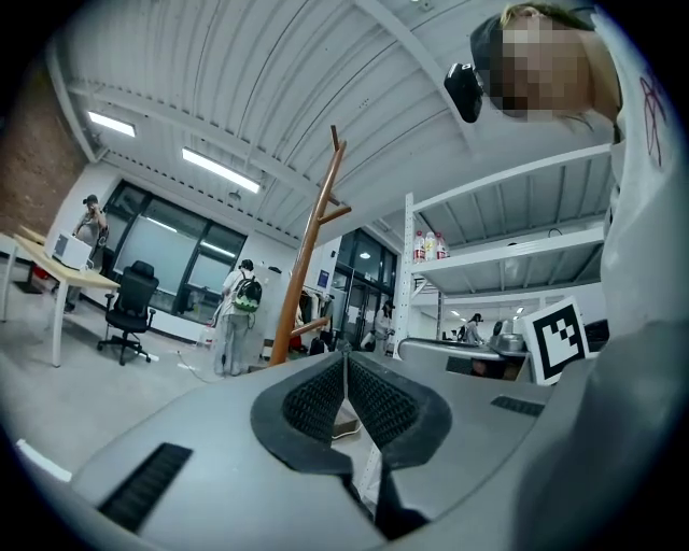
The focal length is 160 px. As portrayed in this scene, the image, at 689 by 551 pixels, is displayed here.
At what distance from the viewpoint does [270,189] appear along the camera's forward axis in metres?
2.415

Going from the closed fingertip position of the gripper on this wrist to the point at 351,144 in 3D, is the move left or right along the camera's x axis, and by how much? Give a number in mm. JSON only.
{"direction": "right", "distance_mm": 79}

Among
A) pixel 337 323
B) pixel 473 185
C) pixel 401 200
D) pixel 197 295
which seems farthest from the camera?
pixel 337 323

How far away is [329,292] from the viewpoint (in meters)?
4.837

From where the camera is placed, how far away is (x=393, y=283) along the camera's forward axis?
23.067ft

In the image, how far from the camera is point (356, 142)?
1.524m

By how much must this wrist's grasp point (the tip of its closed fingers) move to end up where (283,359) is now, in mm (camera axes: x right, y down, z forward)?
(-131, 122, 191)

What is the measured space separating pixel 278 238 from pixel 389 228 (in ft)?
12.106

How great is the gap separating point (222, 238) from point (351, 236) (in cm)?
406.6

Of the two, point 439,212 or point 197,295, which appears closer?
point 439,212

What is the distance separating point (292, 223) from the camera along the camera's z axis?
10.907ft

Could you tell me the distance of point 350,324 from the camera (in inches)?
204.61

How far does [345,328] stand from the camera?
16.505 feet

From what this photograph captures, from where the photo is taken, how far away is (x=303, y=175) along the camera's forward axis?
2.079 meters

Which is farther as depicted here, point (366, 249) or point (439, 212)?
point (366, 249)

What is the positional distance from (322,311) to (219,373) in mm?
2428

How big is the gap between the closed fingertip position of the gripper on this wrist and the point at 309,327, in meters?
0.266

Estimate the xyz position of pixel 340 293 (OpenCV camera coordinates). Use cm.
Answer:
(-10.0, 59.2, 512.4)

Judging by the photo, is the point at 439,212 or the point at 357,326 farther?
the point at 357,326

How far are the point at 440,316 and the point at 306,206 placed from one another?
263.6 centimetres

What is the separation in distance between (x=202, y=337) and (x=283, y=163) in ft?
10.685

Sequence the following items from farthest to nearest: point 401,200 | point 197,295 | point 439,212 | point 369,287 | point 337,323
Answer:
1. point 369,287
2. point 337,323
3. point 197,295
4. point 401,200
5. point 439,212

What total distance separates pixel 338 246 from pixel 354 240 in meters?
1.206

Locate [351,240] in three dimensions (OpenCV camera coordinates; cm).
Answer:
(27.4, -123.2, 577.3)

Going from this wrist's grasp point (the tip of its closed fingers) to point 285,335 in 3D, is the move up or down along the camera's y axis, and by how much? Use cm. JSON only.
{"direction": "down", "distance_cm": 7.2}

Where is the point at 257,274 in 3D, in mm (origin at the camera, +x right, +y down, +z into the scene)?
(-1629, 6, 2877)

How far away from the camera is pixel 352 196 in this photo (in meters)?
2.346
